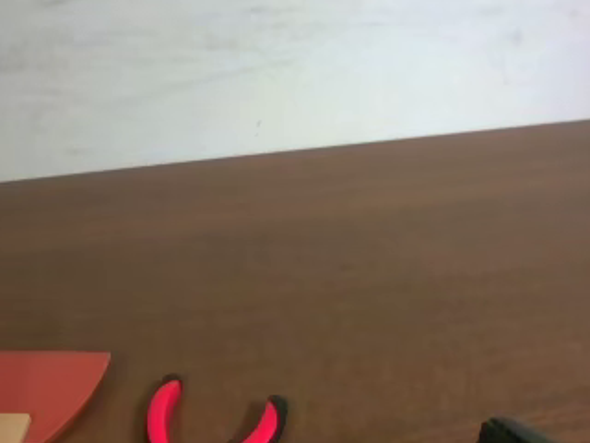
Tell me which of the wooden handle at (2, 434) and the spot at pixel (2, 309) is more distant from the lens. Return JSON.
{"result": "spot at pixel (2, 309)"}
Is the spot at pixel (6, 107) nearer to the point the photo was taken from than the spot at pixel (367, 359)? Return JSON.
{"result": false}
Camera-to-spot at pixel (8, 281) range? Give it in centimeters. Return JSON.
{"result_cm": 42.5}
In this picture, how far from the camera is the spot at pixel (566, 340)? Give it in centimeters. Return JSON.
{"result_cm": 39.4}
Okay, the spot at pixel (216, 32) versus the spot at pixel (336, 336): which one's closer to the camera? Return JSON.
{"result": "spot at pixel (336, 336)"}
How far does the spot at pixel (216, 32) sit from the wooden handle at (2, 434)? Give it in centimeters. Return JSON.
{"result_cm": 42.5}
